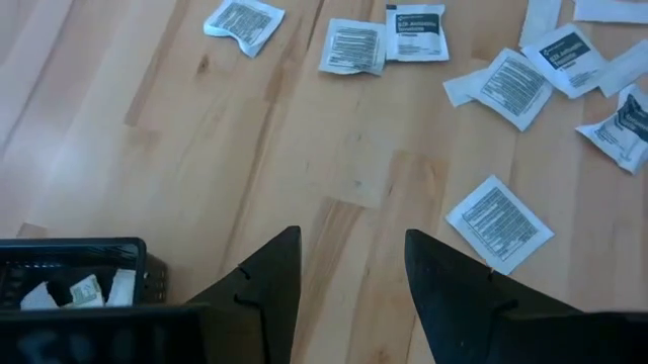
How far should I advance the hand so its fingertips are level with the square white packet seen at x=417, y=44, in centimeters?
19.3
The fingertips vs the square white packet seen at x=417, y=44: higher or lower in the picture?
lower
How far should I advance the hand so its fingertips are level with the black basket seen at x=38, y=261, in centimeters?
9.2
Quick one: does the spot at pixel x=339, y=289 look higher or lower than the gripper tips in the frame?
lower
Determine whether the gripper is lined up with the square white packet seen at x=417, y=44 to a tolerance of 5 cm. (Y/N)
N
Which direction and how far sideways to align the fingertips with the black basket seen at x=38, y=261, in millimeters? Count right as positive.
-206
